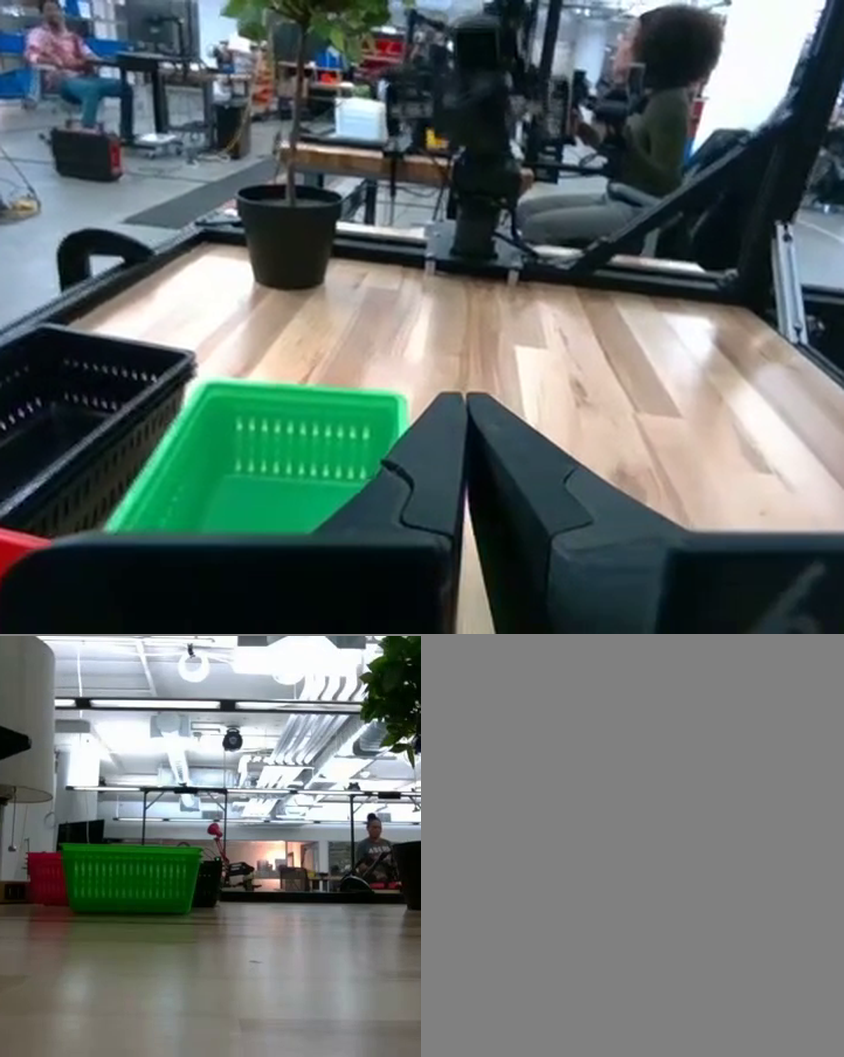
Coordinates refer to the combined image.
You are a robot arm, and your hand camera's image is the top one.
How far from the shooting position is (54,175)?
4.446 meters

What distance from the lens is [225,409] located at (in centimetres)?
33.6

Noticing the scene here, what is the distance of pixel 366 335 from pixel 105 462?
0.307m

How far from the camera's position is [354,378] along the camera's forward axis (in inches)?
19.46

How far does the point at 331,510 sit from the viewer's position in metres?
0.337

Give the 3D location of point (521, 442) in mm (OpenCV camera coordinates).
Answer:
(14, 18, 81)

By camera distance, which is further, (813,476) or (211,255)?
(211,255)

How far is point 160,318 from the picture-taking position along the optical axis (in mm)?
564

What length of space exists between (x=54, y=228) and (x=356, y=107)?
2375mm

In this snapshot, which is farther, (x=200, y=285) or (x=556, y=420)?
(x=200, y=285)

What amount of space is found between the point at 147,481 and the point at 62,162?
16.388 feet

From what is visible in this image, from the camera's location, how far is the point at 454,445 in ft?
0.263

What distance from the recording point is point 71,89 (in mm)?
4531

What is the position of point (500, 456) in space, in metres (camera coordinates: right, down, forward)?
(0.011, 0.019, 0.077)

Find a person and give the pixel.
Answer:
(645, 123)

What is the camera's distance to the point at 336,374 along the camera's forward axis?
498 mm

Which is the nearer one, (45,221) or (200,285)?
(200,285)

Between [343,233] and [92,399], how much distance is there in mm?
499

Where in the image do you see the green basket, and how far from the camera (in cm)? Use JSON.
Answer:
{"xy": [267, 462], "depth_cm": 35.3}
